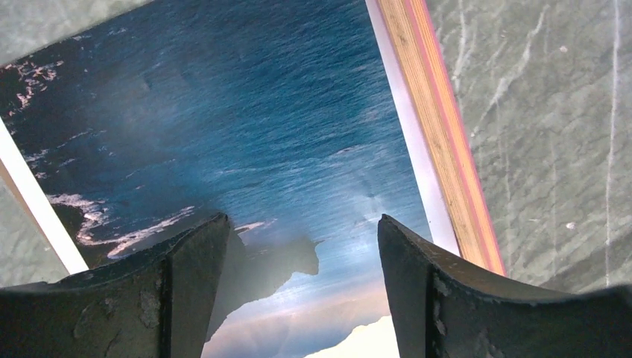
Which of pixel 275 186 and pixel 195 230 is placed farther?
pixel 275 186

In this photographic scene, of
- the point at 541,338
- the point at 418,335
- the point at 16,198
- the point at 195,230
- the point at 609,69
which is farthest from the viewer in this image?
the point at 16,198

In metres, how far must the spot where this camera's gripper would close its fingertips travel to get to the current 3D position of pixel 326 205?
0.093

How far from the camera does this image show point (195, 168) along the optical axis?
23.6cm

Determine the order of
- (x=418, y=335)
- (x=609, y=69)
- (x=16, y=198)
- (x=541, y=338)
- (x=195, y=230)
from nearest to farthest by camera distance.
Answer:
(x=541, y=338) → (x=418, y=335) → (x=195, y=230) → (x=609, y=69) → (x=16, y=198)

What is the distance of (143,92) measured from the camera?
223 mm

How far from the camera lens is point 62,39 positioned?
218mm

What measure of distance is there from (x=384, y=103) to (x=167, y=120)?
153mm

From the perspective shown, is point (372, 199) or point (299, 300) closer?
point (372, 199)

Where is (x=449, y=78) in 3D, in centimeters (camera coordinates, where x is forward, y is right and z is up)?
(22.1, 9.2, 7.1)

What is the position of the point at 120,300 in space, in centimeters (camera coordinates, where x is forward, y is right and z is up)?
(6.7, -4.1, -2.5)

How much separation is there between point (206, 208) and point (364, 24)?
0.171 meters

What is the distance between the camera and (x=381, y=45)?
0.211 metres

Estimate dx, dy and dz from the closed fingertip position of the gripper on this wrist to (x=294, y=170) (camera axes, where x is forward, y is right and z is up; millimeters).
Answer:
(85, -9, 25)

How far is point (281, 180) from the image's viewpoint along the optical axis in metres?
0.237

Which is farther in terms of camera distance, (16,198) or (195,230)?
(16,198)

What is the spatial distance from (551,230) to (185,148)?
0.286m

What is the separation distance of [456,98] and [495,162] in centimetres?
5.6

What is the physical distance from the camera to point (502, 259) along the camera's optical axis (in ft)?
0.837

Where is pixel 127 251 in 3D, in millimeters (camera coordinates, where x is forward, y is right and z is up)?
(256, -150, -57)

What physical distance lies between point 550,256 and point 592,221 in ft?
0.132

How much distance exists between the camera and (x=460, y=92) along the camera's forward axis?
0.223m

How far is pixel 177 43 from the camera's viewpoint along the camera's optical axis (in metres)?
0.213

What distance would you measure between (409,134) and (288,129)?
8.5cm

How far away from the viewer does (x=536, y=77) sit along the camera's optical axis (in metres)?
0.220

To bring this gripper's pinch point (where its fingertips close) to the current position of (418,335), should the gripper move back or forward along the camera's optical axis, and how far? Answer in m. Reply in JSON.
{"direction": "back", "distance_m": 0.058}

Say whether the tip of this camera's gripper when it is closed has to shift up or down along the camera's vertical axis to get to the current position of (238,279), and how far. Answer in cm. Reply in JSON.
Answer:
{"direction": "down", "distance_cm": 6.2}
